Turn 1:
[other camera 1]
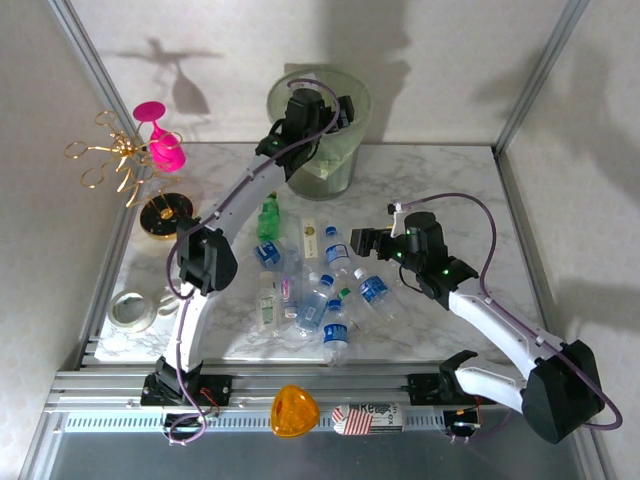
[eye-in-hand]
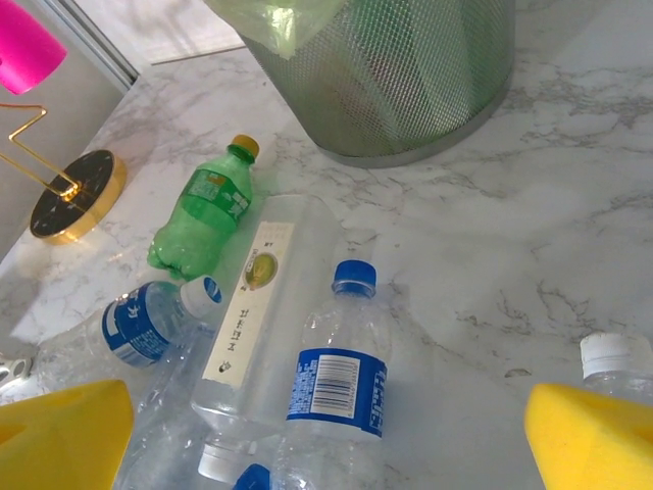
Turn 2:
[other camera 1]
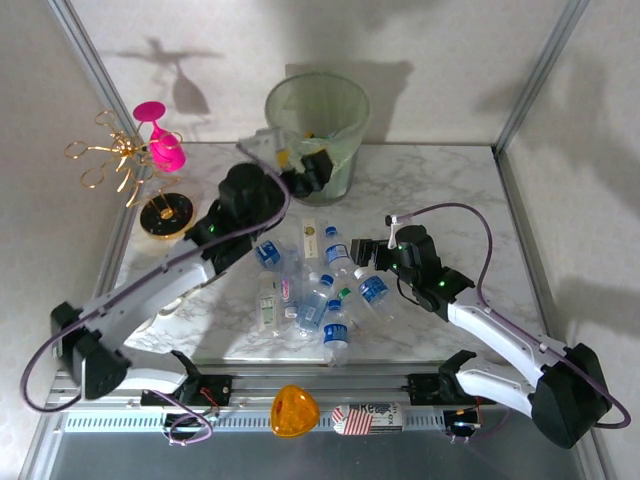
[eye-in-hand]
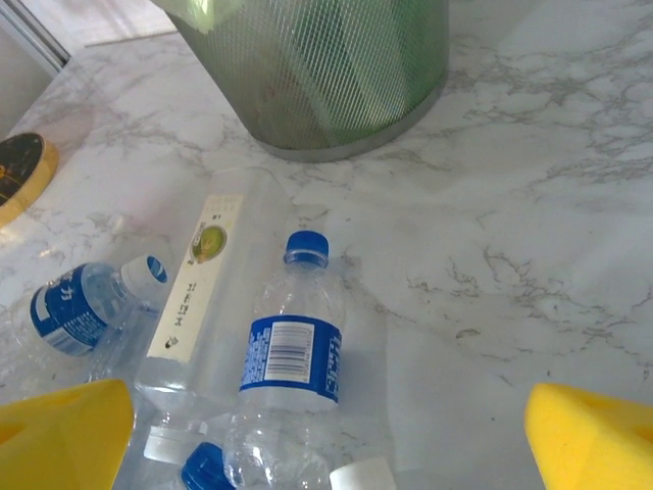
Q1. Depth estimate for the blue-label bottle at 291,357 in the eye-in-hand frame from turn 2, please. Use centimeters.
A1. 21.8 centimeters

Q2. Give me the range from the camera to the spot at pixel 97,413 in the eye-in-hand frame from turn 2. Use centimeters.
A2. 8.1 centimeters

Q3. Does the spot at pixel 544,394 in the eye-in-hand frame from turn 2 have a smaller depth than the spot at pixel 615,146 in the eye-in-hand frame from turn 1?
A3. Yes

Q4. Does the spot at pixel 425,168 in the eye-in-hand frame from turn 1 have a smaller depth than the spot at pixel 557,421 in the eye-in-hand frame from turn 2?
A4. No

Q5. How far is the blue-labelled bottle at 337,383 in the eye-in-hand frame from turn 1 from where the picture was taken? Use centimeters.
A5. 22.7 centimeters

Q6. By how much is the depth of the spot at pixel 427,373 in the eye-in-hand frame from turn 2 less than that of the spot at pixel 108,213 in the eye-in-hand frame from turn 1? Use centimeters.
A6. 28.4 centimeters

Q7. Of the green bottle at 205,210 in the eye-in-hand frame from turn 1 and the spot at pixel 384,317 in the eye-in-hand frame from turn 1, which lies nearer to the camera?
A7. The spot at pixel 384,317 in the eye-in-hand frame from turn 1

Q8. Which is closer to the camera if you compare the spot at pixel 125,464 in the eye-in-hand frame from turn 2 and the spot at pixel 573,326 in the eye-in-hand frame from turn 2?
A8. The spot at pixel 573,326 in the eye-in-hand frame from turn 2

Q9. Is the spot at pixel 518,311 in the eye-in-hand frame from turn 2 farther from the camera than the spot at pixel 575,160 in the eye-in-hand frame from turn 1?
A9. No

